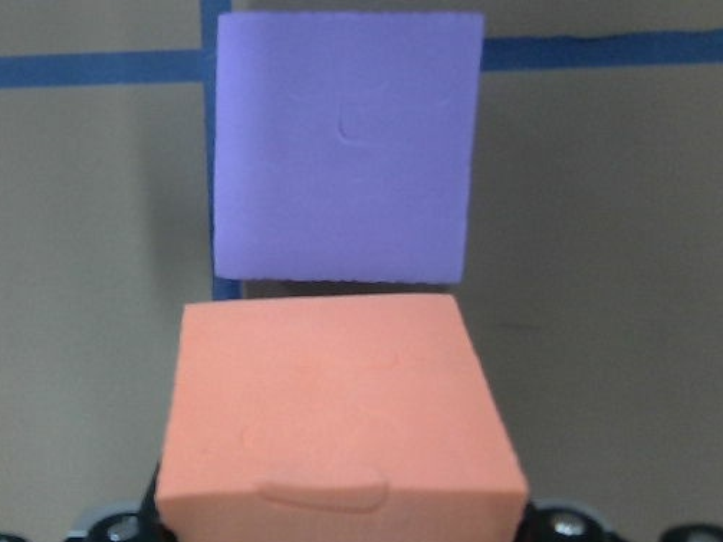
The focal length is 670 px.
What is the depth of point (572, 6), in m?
0.200
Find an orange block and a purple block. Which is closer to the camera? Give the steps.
Orange block: at (344, 492), depth ≈ 11.0 cm
Purple block: at (344, 144), depth ≈ 15.4 cm
Depths: 11.0 < 15.4
Closer to the camera: orange block
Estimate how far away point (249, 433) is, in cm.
12.0
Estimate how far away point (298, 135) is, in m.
0.154
